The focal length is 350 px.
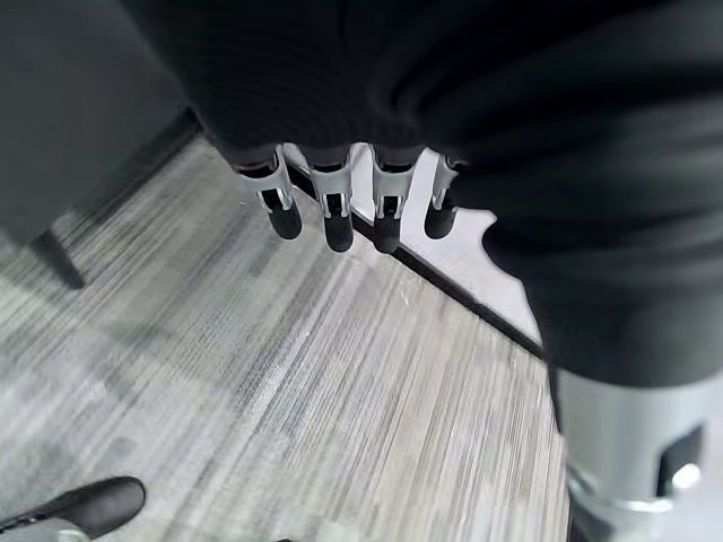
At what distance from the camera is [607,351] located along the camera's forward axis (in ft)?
0.235

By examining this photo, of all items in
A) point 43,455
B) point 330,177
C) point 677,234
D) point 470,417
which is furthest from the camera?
point 470,417

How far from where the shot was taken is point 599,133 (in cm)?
5.0

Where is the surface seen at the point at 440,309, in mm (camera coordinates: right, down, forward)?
(177, 45, 899)

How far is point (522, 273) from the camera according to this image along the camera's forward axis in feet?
0.234

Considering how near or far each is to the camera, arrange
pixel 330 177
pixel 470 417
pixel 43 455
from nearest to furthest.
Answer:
1. pixel 330 177
2. pixel 43 455
3. pixel 470 417

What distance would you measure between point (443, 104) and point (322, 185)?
9.5 centimetres

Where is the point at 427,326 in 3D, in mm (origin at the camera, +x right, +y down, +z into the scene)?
(140, 85, 864)

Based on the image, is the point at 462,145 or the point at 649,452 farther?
the point at 649,452

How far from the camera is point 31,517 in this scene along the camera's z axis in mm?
455

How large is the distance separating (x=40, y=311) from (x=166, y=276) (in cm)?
17.5

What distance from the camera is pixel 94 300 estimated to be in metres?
0.566

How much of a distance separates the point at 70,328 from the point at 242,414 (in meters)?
0.292

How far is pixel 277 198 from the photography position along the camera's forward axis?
0.490ft

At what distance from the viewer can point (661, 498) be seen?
9.1 centimetres

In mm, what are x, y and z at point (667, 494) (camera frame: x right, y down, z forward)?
(75, 51, 90)

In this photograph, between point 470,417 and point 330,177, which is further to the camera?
point 470,417

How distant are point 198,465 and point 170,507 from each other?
63 millimetres

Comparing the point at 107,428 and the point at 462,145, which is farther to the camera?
the point at 107,428

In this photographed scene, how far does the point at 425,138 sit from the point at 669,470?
9.7 centimetres

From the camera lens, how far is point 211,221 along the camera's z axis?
27.47 inches

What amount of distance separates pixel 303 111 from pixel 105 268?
66.5cm

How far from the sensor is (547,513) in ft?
2.792
